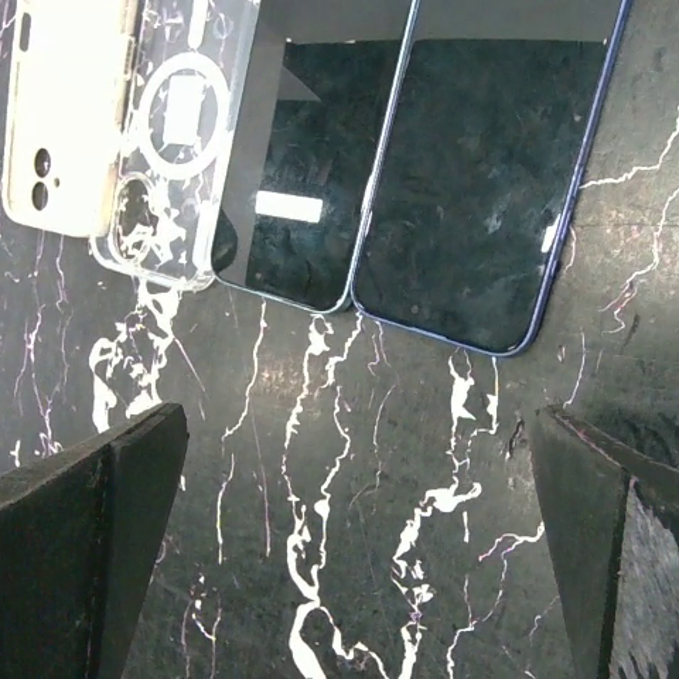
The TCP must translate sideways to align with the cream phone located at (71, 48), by 149 millimeters to the left.
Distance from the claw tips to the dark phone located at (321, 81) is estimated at 153 millimeters.
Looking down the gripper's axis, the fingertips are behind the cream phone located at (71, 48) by 233 millimeters.
